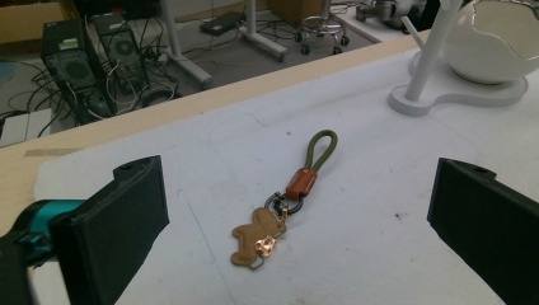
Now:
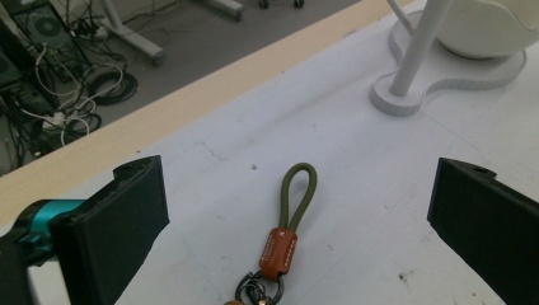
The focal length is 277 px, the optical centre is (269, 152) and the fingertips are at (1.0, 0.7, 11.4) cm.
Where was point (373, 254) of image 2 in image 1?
[376, 198]
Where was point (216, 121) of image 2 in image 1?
[263, 102]
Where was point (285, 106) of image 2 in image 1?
[318, 98]
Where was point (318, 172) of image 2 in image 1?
[339, 138]
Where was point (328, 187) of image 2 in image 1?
[345, 152]
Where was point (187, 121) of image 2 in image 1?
[239, 101]
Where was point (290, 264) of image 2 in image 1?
[309, 191]
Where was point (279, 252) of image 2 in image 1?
[302, 182]
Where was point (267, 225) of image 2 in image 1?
[295, 168]
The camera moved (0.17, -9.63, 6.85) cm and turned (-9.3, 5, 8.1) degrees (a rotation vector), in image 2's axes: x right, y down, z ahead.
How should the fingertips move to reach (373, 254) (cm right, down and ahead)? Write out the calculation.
In image 1: (376, 198)
Lens distortion: small
Without the rotation = (376, 198) rotated by (9.3, -5, -8.1) degrees = (350, 139)
Parallax in y = 139 − 254 = -115 px
Pixels from centre = 139 − 152 = -13 px
Depth = (focal length × move down − pixels from centre × move ahead) / parallax = (277 × (-9.63) − (-13) × 6.85) / (-115) = (-2667.51 − (-89.05)) / (-115) = -2578.46 / (-115) = 22.4 cm
Right of the camera = (x − centre x) × depth / focal length = (373 − 269) × 22.4 / 277 = 8.4 cm
Down from the camera = (y − centre y) × depth / focal length = (254 − 152) × 22.4 / 277 = 8.2 cm
From the fingertips = (right, down, depth) − fingertips = (8.4, 8.2, 22.4) − (1.0, 0.7, 11.4) = (7.4, 7.5, 11.0) cm
Is that point where the fingertips would close? no
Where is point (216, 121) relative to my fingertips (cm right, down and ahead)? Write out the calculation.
In image 1: (263, 102)
Lens distortion: small
Without the rotation = (263, 102) rotated by (9.3, -5, -8.1) degrees = (227, 57)
Parallax in y = 57 − 121 = -64 px
Pixels from centre = 57 − 152 = -95 px
Depth = (focal length × move down − pixels from centre × move ahead) / parallax = (277 × (-9.63) − (-95) × 6.85) / (-64) = (-2667.51 − (-650.75)) / (-64) = -2016.76 / (-64) = 31.5 cm
Right of the camera = (x − centre x) × depth / focal length = (216 − 269) × 31.5 / 277 = -6.0 cm
Down from the camera = (y − centre y) × depth / focal length = (121 − 152) × 31.5 / 277 = -3.5 cm
From the fingertips = (right, down, depth) − fingertips = (-6.0, -3.5, 31.5) − (1.0, 0.7, 11.4) = (-7.0, -4.2, 20.1) cm
Is that point where the fingertips would close? no
